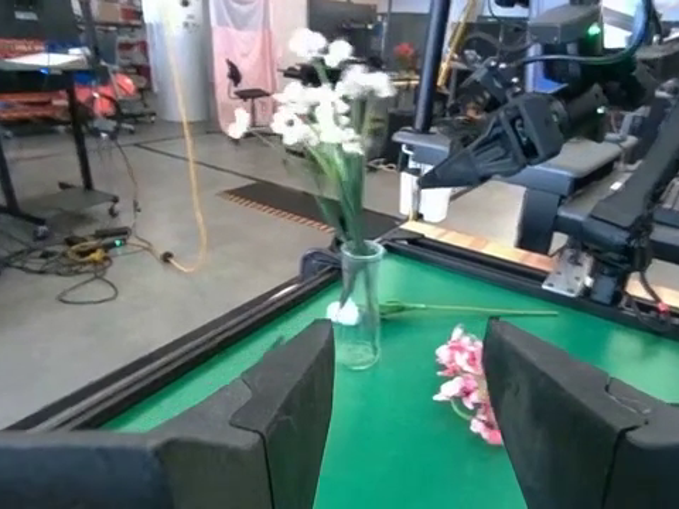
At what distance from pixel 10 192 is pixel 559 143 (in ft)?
10.88

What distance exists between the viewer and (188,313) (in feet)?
7.14

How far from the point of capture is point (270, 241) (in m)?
2.93

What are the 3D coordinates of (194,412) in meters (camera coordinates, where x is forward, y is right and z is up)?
(0.064, -0.020, -0.022)

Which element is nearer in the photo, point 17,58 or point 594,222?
point 594,222

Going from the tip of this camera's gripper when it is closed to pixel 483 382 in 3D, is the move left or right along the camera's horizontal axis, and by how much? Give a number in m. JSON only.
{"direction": "right", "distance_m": 0.121}

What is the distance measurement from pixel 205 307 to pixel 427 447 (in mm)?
1944

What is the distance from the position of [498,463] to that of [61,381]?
1.79 metres

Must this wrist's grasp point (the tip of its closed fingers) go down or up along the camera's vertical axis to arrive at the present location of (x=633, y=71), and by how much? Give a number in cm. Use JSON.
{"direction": "up", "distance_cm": 20.9}

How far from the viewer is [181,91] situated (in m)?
5.25

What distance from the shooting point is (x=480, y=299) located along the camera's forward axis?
2.240 ft

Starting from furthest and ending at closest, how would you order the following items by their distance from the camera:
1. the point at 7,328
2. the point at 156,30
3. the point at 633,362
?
the point at 156,30 → the point at 7,328 → the point at 633,362

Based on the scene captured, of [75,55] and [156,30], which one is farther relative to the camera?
[156,30]

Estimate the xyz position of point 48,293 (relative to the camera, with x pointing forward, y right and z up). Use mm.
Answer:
(2298, -1405, -190)

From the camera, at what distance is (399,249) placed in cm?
81.9

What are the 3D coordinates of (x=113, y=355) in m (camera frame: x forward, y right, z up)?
(1.885, -0.900, -0.406)

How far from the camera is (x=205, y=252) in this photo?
9.059 feet

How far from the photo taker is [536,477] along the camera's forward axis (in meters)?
0.08

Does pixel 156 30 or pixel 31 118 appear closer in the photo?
pixel 31 118

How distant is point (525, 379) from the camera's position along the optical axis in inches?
3.16

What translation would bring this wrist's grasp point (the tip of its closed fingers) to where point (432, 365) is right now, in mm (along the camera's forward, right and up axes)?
(428, 93, -112)

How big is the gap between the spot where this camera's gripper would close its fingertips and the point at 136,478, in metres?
0.08

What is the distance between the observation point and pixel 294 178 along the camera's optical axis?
409.6 centimetres

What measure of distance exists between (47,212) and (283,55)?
3.16 metres

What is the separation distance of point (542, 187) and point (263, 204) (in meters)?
2.80

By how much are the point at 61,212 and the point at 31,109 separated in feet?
4.89

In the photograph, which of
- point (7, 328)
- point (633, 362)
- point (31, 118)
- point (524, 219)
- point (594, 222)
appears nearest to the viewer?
point (633, 362)
